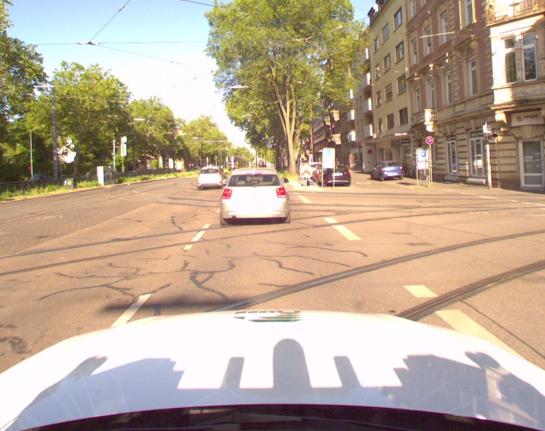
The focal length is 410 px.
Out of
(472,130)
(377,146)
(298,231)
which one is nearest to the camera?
(298,231)

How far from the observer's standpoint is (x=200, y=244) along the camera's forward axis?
7866mm

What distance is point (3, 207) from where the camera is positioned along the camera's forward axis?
17.6 metres

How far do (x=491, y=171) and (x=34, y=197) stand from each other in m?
24.7

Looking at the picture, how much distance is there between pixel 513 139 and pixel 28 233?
66.2ft

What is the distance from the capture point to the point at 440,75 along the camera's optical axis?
84.0 feet

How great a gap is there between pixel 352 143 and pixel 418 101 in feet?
79.7

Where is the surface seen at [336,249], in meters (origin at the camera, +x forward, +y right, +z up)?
(7.25, 1.08, -0.53)

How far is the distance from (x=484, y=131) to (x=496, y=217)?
36.1 ft

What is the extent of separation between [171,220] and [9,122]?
38905mm

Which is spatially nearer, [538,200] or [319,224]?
[319,224]

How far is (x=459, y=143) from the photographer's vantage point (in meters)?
24.0

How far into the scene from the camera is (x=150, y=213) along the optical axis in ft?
43.6

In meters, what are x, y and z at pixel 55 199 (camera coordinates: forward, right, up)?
(21.20, -11.37, 0.87)

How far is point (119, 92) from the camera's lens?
53.6m

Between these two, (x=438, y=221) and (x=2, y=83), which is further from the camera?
(x=2, y=83)

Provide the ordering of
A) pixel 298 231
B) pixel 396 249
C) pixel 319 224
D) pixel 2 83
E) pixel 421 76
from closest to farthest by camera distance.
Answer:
pixel 396 249 < pixel 298 231 < pixel 319 224 < pixel 421 76 < pixel 2 83

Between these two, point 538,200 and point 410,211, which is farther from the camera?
point 538,200

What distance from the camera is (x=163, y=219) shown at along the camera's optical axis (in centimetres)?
1167

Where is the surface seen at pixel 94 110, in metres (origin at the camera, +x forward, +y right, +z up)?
(56.04, -25.39, 14.75)

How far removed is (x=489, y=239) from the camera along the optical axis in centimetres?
772

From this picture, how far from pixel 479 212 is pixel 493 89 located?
11.3 m

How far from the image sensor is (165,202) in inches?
686
